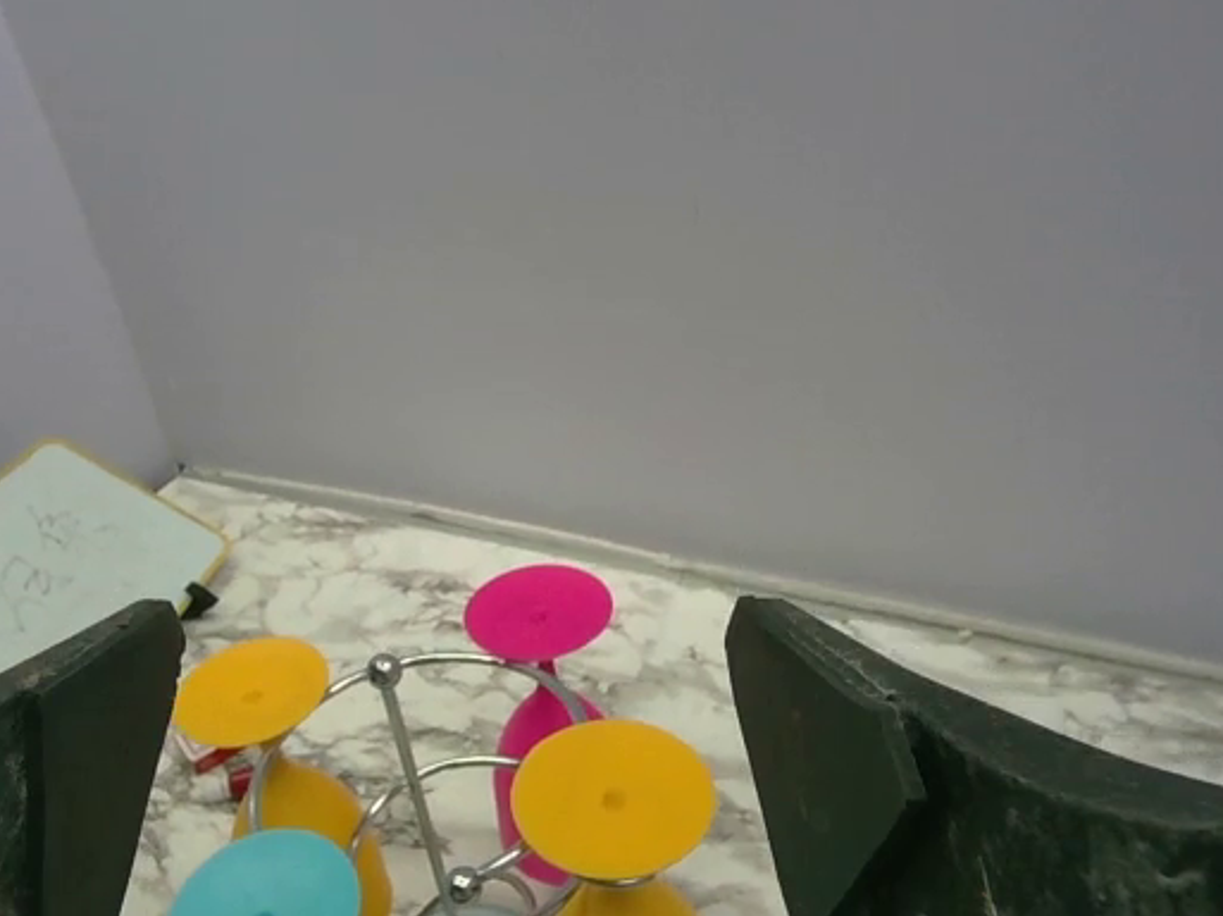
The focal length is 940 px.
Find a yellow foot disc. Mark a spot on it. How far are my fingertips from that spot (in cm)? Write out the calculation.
Where the fingertips would meet: pixel (452, 615), depth ≈ 14.9 cm
Yellow foot disc: pixel (611, 795), depth ≈ 35.1 cm
Forward = object depth − fingertip depth = 35.1 − 14.9 = 20.2 cm
Right of the fingertips ≈ 5.0 cm
Down from the fingertips ≈ 9.2 cm
Distance = √(forward² + right² + down²) = √(20.2² + 5.0² + 9.2²) = 22.8 cm
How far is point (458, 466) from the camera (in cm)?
94.8
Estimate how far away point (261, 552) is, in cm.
95.5
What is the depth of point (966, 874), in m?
0.078
